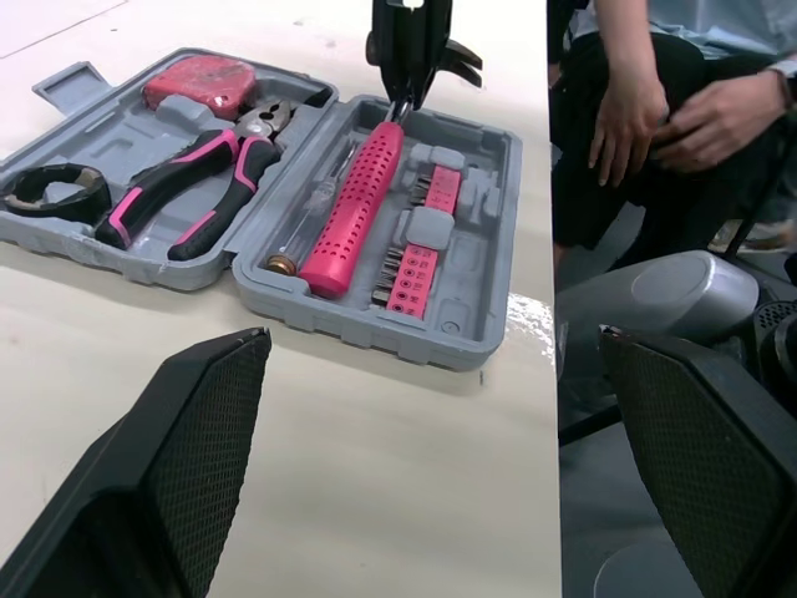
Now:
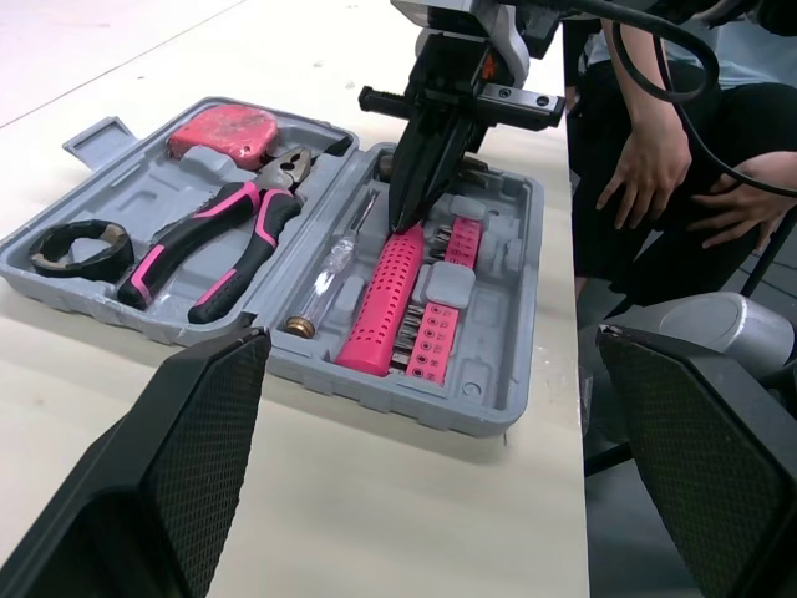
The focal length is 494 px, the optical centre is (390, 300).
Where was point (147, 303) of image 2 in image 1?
[126, 244]
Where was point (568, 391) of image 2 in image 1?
[544, 330]
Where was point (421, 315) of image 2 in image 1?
[401, 257]
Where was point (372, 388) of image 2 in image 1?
[353, 320]
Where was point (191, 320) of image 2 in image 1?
[170, 257]
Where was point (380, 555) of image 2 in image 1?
[362, 476]
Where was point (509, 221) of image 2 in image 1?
[488, 173]
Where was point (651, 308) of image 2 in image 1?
[627, 268]
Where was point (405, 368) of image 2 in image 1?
[385, 304]
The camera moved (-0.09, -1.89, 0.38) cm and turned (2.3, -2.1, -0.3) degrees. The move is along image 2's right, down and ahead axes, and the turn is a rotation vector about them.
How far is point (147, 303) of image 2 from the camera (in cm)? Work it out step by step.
Same point in image 1: (126, 244)
Lens distortion: small
With the camera's turn undone = (126, 244) rotated by (-2.3, 2.1, 0.3) degrees = (150, 264)
Parallax in y = 264 - 303 = -39 px
Pixels from centre = 264 - 300 = -36 px
Depth = (focal length * move down - pixels from centre * move ahead) / parallax = (494 * (-1.89) - (-36) * 0.38) / (-39) = (-933.66 - (-13.68)) / (-39) = -919.98 / (-39) = 23.6 cm
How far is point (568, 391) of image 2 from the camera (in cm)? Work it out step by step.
Same point in image 1: (544, 330)
Lens distortion: small
With the camera's turn undone = (544, 330) rotated by (-2.3, 2.1, 0.3) degrees = (564, 351)
Parallax in y = 351 - 391 = -40 px
Pixels from centre = 351 - 300 = 51 px
Depth = (focal length * move down - pixels from centre * move ahead) / parallax = (494 * (-1.89) - 51 * 0.38) / (-40) = (-933.66 - 19.38) / (-40) = -953.04 / (-40) = 23.8 cm
